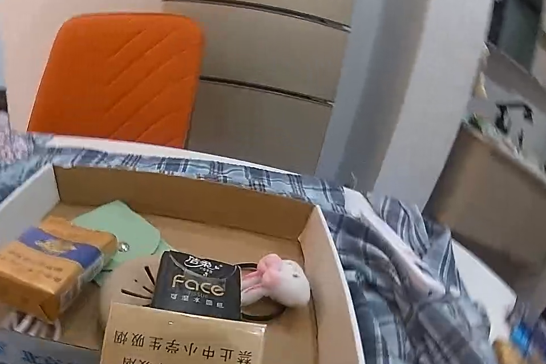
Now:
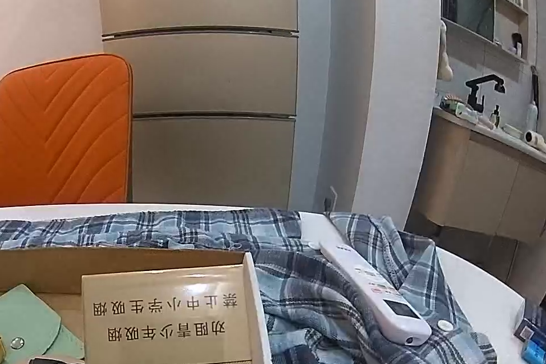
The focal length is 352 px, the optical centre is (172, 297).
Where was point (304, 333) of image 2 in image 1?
[354, 273]
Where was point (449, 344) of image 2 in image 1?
[457, 304]
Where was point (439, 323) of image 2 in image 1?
[450, 289]
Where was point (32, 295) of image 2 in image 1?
[129, 210]
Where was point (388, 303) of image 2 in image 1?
[415, 264]
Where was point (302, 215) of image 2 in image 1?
[345, 189]
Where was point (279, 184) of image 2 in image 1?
[307, 162]
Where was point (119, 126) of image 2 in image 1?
[186, 83]
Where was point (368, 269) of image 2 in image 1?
[399, 239]
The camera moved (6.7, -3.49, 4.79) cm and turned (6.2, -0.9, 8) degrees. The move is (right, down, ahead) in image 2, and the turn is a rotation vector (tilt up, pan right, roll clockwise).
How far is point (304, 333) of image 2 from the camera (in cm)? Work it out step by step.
Same point in image 1: (354, 273)
Lens distortion: too large to triangulate
Depth ≈ 21.1 cm
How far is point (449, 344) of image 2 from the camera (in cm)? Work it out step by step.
Same point in image 1: (457, 304)
Lens distortion: too large to triangulate
Depth ≈ 17.4 cm
